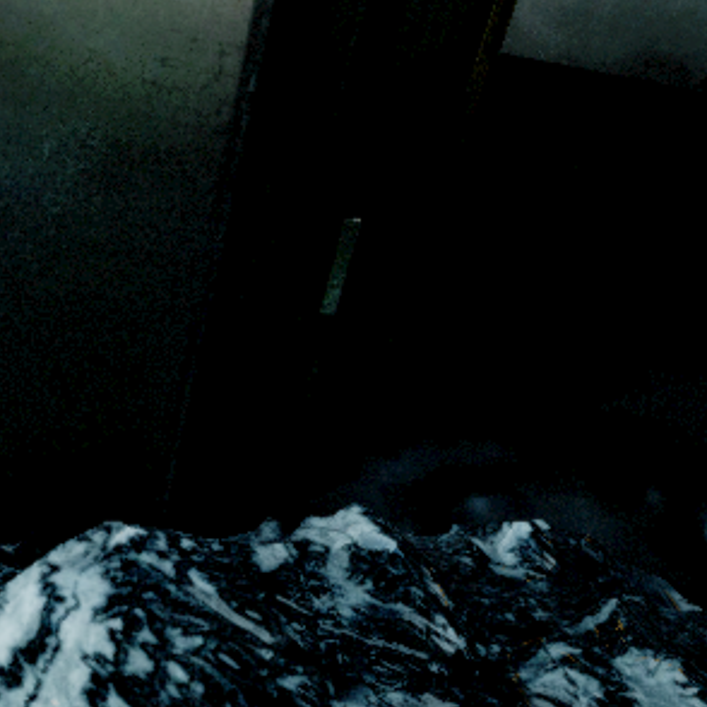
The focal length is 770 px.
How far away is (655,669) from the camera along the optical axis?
1281 mm

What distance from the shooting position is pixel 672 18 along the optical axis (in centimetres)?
141

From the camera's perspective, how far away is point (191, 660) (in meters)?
0.80

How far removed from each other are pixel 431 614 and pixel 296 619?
0.21m

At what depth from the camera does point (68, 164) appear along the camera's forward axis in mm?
1247

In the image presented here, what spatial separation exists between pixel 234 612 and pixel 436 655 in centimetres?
30

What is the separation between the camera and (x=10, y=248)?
4.29 ft

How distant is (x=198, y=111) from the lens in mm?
1258

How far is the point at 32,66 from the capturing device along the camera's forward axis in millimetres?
1135

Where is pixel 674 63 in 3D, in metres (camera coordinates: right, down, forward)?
(0.61, -0.57, 1.47)

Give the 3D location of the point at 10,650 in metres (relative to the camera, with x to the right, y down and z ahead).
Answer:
(-0.31, 0.26, 0.72)

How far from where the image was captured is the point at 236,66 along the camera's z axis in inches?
48.4

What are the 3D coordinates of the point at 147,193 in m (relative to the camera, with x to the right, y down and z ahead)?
(-0.37, -0.29, 1.32)

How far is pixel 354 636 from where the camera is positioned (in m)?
0.98
